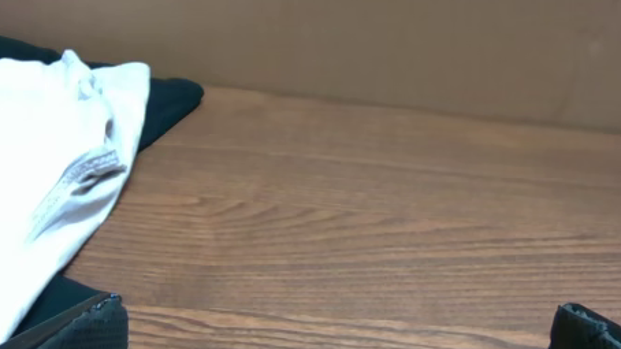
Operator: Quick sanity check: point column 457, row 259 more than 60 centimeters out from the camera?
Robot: Nope
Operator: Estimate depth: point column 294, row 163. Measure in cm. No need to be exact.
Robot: 47 centimeters
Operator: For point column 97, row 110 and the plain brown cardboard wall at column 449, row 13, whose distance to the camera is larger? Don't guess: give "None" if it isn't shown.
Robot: The plain brown cardboard wall at column 449, row 13
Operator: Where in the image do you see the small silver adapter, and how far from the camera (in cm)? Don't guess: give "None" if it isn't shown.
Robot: None
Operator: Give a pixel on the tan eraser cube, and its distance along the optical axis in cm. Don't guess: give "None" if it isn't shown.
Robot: None
